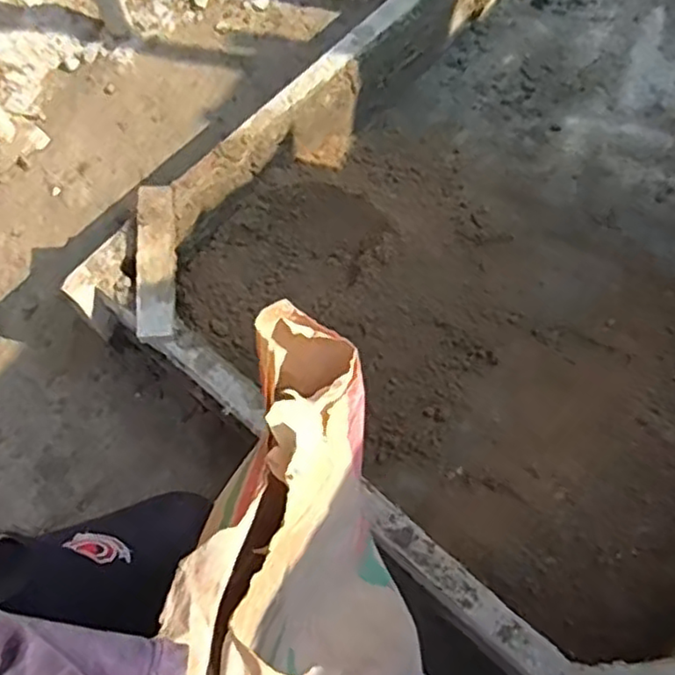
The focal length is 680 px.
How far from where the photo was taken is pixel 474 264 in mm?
1471

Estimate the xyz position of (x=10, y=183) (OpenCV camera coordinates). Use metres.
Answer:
(-0.727, -0.343, 1.520)

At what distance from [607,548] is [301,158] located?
0.94 m

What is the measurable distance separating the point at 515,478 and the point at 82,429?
0.83m

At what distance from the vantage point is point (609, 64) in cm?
168.4

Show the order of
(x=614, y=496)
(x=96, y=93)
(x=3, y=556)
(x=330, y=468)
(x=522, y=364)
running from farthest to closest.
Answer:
(x=96, y=93)
(x=522, y=364)
(x=614, y=496)
(x=3, y=556)
(x=330, y=468)

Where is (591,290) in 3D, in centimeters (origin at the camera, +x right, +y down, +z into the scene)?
(54.2, -9.8, 146.8)

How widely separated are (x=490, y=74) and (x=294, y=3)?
0.51 m

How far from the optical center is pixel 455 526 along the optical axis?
3.954 ft

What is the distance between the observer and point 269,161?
4.334 ft

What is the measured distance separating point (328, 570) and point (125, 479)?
87.8cm

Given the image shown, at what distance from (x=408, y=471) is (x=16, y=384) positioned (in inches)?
31.25

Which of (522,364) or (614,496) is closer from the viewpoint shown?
(614,496)

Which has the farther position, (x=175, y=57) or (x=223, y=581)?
(x=175, y=57)

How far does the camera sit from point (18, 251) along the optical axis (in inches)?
57.41

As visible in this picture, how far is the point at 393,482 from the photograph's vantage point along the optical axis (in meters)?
1.28

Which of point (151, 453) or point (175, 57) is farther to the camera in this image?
point (175, 57)

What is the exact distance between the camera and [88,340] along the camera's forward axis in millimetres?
1378

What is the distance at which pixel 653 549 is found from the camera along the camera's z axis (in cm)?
121.9

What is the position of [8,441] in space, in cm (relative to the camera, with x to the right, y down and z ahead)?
(-63.7, 20.3, 130.2)

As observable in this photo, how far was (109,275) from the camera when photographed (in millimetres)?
1143

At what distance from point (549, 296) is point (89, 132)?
109.2 centimetres

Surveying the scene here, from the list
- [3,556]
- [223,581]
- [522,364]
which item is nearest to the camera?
[223,581]
